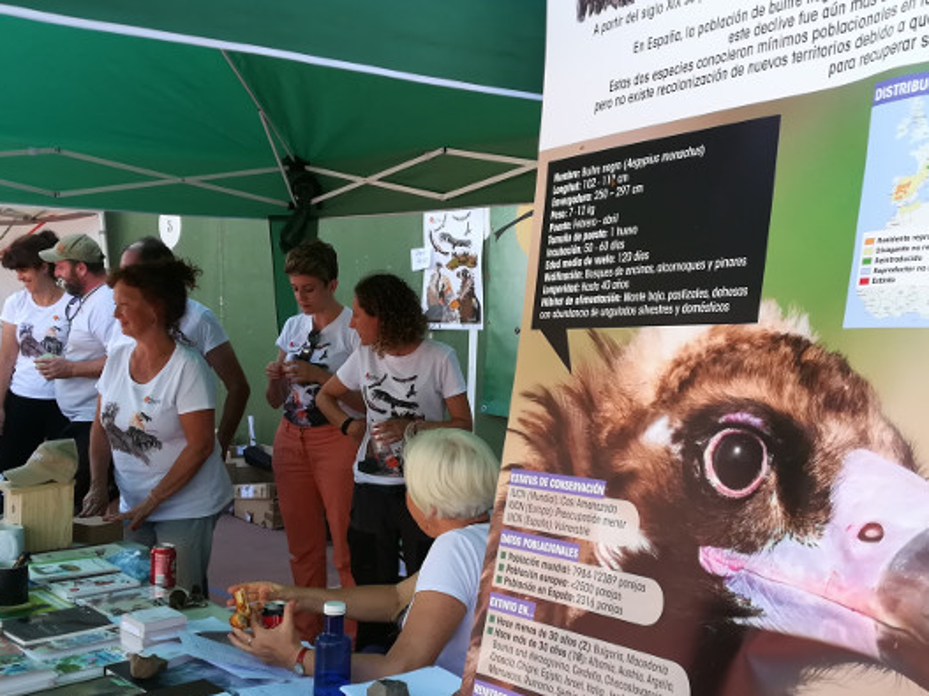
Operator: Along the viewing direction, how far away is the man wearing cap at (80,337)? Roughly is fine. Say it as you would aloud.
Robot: Four hundred three centimetres
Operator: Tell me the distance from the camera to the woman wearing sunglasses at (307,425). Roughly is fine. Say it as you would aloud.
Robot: Three hundred eighty-two centimetres
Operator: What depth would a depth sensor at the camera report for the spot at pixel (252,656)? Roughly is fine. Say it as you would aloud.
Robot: Two hundred twenty-one centimetres
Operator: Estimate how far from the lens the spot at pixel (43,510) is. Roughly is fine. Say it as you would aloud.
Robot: Two hundred eighty-nine centimetres
